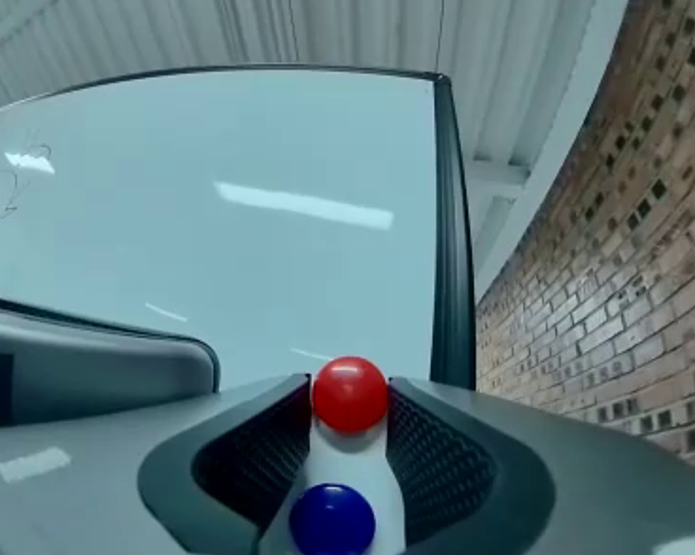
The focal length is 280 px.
how far the spot at pixel (501, 150) from the spot at pixel (590, 65)
[mm] Return JSON.
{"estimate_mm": 754}
So how far away from us is the spot at pixel (501, 150) in this picture, in mm? Return JSON.
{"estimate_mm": 1445}
Range to the spot at pixel (152, 210), in mm? Return JSON.
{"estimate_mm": 161}
Let me know the depth of the spot at pixel (365, 235). [mm] Return JSON.
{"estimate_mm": 146}
Camera distance of the spot at pixel (476, 206), in mm? Return JSON.
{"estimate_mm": 1746}
Need depth of the spot at pixel (180, 212) from the camera. [mm] Return JSON.
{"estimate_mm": 157}
